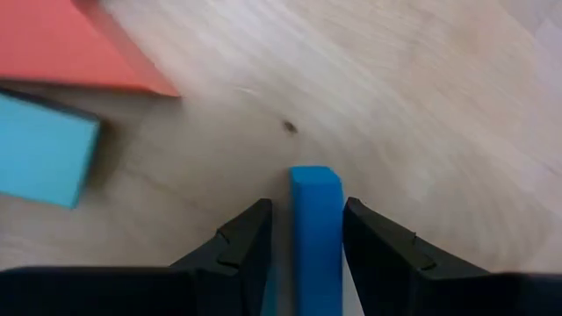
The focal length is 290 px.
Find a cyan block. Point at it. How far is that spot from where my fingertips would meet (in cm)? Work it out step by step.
Where the fingertips would meet: pixel (310, 208), depth ≈ 10.9 cm
Cyan block: pixel (39, 150), depth ≈ 8.6 cm
Forward = object depth - fingertip depth = 8.6 - 10.9 = -2.3 cm
Right of the fingertips ≈ -8.4 cm
Down from the fingertips ≈ -2.1 cm
Distance = √(forward² + right² + down²) = √((-2.3)² + (-8.4)² + (-2.1)²) = 9.0 cm
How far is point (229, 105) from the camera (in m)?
0.106
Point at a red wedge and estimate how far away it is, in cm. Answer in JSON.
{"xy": [79, 44], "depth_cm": 7.2}
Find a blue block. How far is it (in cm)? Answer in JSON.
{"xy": [317, 229], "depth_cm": 9.2}
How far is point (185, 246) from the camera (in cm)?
11.4
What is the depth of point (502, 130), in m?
0.116
